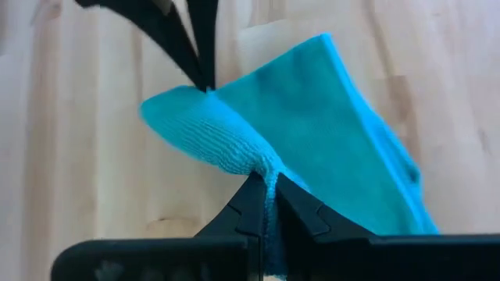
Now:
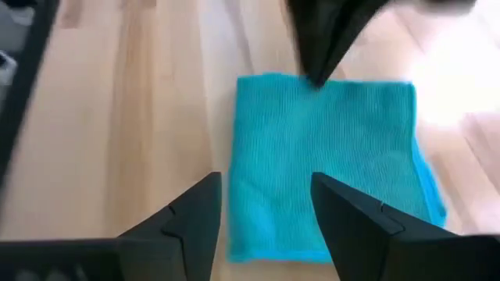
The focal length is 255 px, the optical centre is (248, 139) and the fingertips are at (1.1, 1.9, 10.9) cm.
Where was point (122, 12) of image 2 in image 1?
[33, 28]
